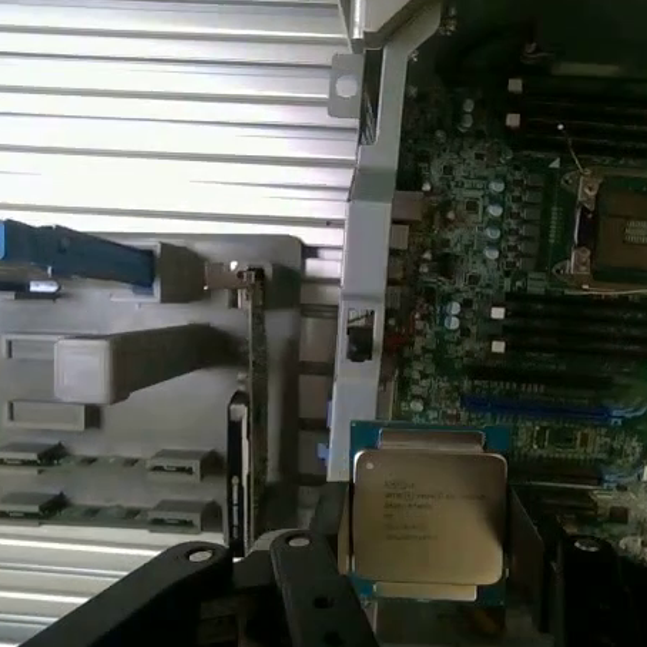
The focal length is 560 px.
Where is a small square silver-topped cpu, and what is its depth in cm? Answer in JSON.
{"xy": [429, 509], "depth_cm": 13.8}
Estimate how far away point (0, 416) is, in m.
0.390
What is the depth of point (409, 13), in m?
0.212
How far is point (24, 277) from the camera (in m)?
0.371
